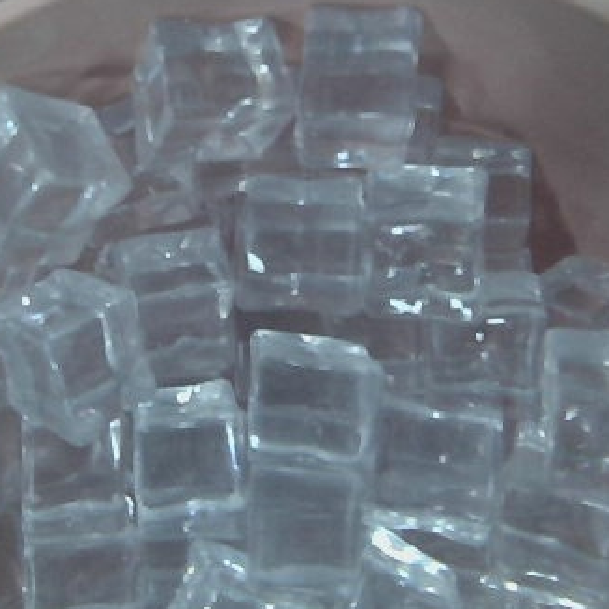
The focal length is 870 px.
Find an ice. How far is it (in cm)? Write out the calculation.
Pixel: (354, 116)
Opposite edges: (351, 167), (365, 11)
Span in the image = sqrt((365 - 351)^2 + (167 - 11)^2) = 157 px
True span: about 2.9 cm
Distance from the camera = focal length * true span / span in the image = 870 * 2.9 / 157 = 16.1 cm
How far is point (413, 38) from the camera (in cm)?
15.1
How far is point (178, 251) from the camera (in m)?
0.169
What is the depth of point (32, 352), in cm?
16.1
